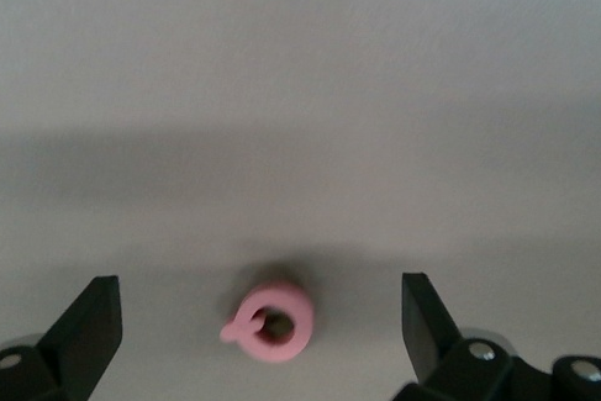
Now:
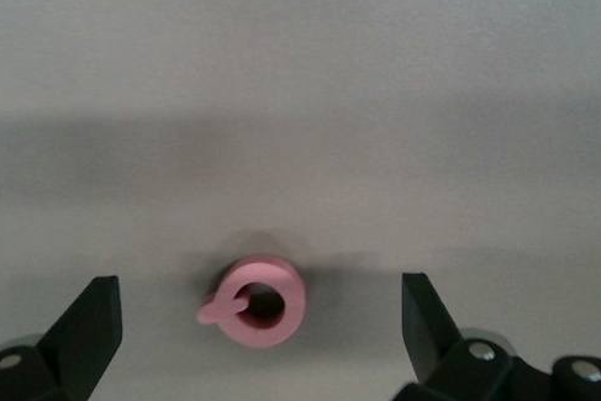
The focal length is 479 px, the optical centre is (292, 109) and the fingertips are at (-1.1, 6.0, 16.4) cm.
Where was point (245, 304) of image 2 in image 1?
[261, 323]
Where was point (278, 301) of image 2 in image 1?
[290, 320]
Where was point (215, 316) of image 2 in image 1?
[235, 334]
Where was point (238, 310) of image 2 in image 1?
[255, 329]
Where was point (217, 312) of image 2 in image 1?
[237, 331]
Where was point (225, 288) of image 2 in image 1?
[243, 309]
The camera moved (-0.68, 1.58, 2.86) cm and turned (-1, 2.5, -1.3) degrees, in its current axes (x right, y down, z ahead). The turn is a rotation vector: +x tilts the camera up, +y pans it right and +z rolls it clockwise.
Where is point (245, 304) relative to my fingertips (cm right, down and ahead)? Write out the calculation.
Same point in image 1: (261, 323)
Lens distortion: small
Corrected for the turn = (261, 323) rotated by (1, -2.5, 1.3) degrees = (236, 313)
Parallax in x = 236 - 245 = -9 px, too small to triangulate
Depth by eye ~ 17.3 cm
Right of the camera = (x - centre x) * depth / focal length = (245 - 292) * 17.3 / 479 = -1.7 cm
Down from the camera = (y - centre y) * depth / focal length = (304 - 109) * 17.3 / 479 = 7.0 cm
Offset = (right, down, depth) - fingertips = (-1.7, 7.0, 17.3) - (-1.1, 6.0, 16.4) = (-0.6, 1.0, 0.9) cm
Between the fingers? maybe
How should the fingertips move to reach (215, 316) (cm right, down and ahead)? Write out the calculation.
Same point in image 1: (235, 334)
Lens distortion: small
Corrected for the turn = (235, 334) rotated by (1, -2.5, 1.3) degrees = (209, 324)
Parallax in y = 324 - 316 = 8 px, too small to triangulate
Depth by eye ~ 17.4 cm
Right of the camera = (x - centre x) * depth / focal length = (215 - 292) * 17.4 / 479 = -2.8 cm
Down from the camera = (y - centre y) * depth / focal length = (316 - 109) * 17.4 / 479 = 7.5 cm
Offset = (right, down, depth) - fingertips = (-2.8, 7.5, 17.4) - (-1.1, 6.0, 16.4) = (-1.7, 1.5, 1.0) cm
Between the fingers? maybe
